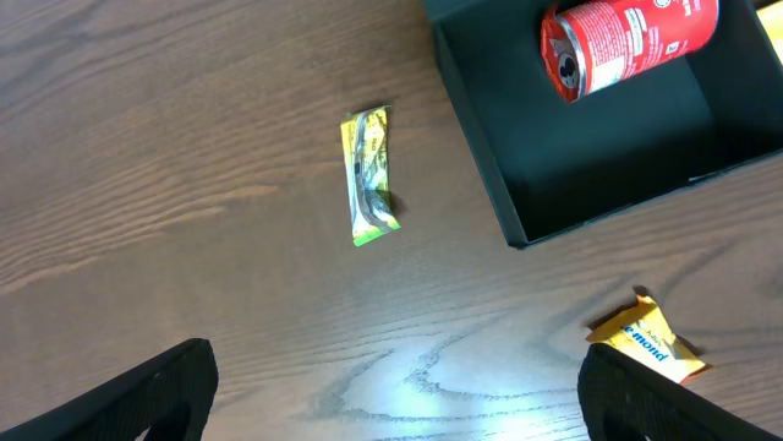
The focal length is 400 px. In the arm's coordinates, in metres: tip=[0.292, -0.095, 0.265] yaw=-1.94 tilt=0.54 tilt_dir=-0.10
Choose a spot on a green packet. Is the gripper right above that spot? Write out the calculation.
Green packet: pixel (373, 221)
Going straight down, the gripper lands at: (439, 275)
Gap right in the image ≈ -0.055 m
Gap up in the image ≈ 0.048 m
Image right, in the arm's axes = (cos(yaw), sin(yaw)) = (cos(-1.94), sin(-1.94)) = (-0.361, -0.933)
Image up, in the arm's axes = (-sin(yaw), cos(yaw)) = (0.933, -0.361)
Move = gap right * image right + gap up * image up = -0.055 * (-0.361, -0.933) + 0.048 * (0.933, -0.361) = (0.065, 0.034) m
Target = tip + move = (0.292, -0.095) + (0.065, 0.034) = (0.357, -0.061) m
Distance to move = sqrt(0.065^2 + 0.034^2) = 0.073 m
Lined up (within 0.02 m)? 0.073 >= 0.02, so no
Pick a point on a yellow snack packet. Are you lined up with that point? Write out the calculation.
Yellow snack packet: pixel (638, 332)
Going straight down, the gripper lands at: (439, 275)
Gap right in the image ≈ 0.158 m
Gap up in the image ≈ -0.040 m
Image right, in the arm's axes = (cos(yaw), sin(yaw)) = (cos(-1.94), sin(-1.94)) = (-0.361, -0.933)
Image up, in the arm's axes = (-sin(yaw), cos(yaw)) = (0.933, -0.361)
Move = gap right * image right + gap up * image up = 0.158 * (-0.361, -0.933) + (-0.040) * (0.933, -0.361) = (-0.094, -0.133) m
Target = tip + move = (0.292, -0.095) + (-0.094, -0.133) = (0.198, -0.228) m
Distance to move = sqrt((-0.094)^2 + (-0.133)^2) = 0.163 m
Lined up (within 0.02 m)? 0.163 >= 0.02, so no
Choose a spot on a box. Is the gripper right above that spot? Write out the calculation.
Box: pixel (578, 159)
Going straight down, the gripper lands at: (439, 275)
Gap right in the image ≈ 0.121 m
Gap up in the image ≈ 0.104 m
Image right, in the arm's axes = (cos(yaw), sin(yaw)) = (cos(-1.94), sin(-1.94)) = (-0.361, -0.933)
Image up, in the arm's axes = (-sin(yaw), cos(yaw)) = (0.933, -0.361)
Move = gap right * image right + gap up * image up = 0.121 * (-0.361, -0.933) + 0.104 * (0.933, -0.361) = (0.053, -0.150) m
Target = tip + move = (0.292, -0.095) + (0.053, -0.150) = (0.345, -0.245) m
Distance to move = sqrt(0.053^2 + (-0.150)^2) = 0.159 m
Lined up (within 0.02 m)? 0.159 >= 0.02, so no
